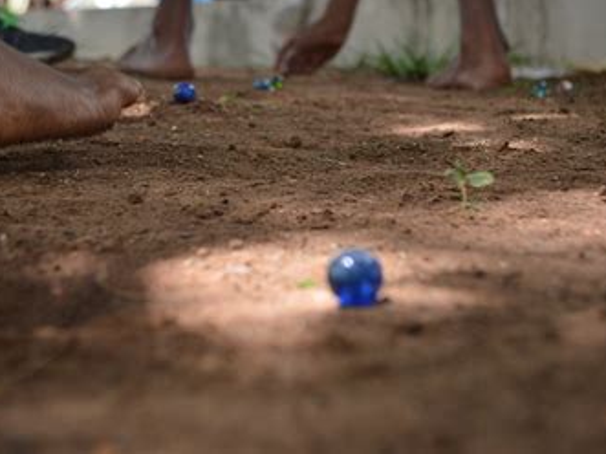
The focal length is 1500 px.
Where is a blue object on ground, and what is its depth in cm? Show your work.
Location: (356, 279)
Edge pixels: (348, 249), (361, 306)
Size in the image = sqrt((361 - 348)^2 + (306 - 249)^2) = 58 px
True size ≈ 1.6 cm
Depth = focal length * true size / size in the image = 1500 * 1.6 / 58 = 41.4 cm
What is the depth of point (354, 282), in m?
0.412
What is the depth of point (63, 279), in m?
0.427
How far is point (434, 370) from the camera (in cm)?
39.2
